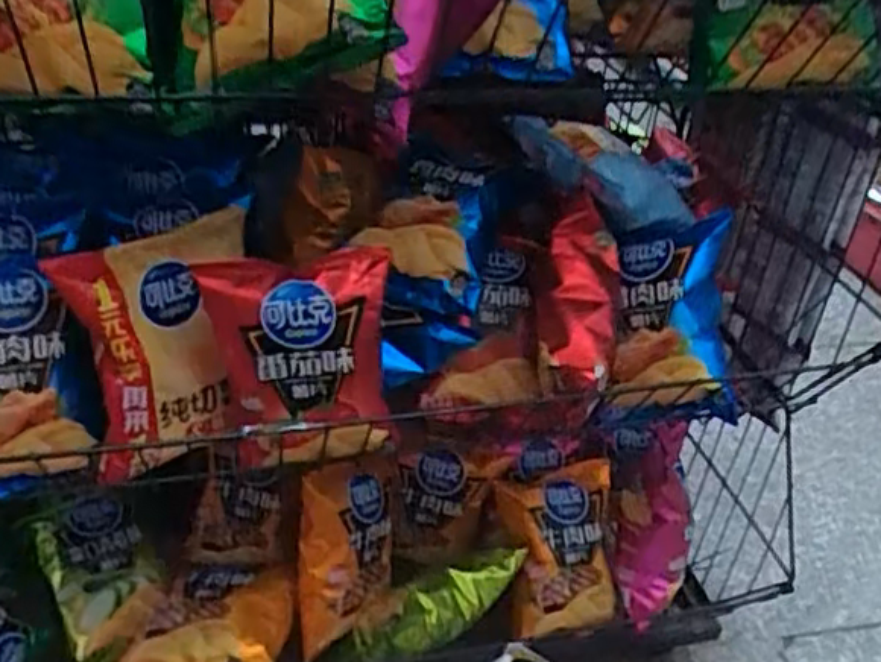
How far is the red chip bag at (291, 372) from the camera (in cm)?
69.7
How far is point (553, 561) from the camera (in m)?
0.953
